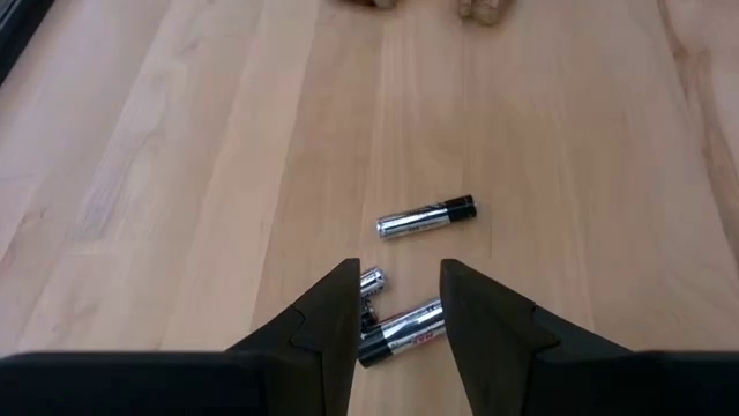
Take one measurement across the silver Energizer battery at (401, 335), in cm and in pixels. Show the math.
True size ≈ 1.2 cm
Edge pixels: (394, 318), (407, 348)
Apparent size = sqrt((407 - 394)^2 + (348 - 318)^2) = 33 px
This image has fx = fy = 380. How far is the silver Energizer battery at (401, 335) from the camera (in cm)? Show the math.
Distance = focal length * true size / apparent size = 380 * 1.2 / 33 = 13.8 cm
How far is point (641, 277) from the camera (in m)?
0.14
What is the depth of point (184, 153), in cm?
22.7
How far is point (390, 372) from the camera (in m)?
0.14
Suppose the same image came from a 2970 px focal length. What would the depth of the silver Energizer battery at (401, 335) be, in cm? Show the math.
Distance = focal length * true size / apparent size = 2970 * 1.2 / 33 = 108.0 cm
